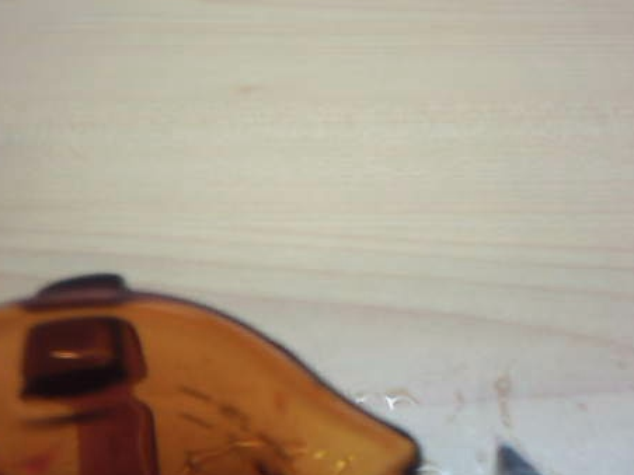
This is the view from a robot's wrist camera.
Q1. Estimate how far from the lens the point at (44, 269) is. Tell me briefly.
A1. The estimated depth of the point at (44, 269) from the camera is 6.4 inches.

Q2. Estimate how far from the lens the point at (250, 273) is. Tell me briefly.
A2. The estimated depth of the point at (250, 273) from the camera is 6.3 inches.

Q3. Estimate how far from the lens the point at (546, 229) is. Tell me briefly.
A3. The estimated depth of the point at (546, 229) from the camera is 6.4 inches.

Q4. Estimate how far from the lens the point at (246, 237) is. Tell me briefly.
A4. The estimated depth of the point at (246, 237) from the camera is 6.6 inches.

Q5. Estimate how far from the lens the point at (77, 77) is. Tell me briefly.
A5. The estimated depth of the point at (77, 77) from the camera is 9.1 inches.

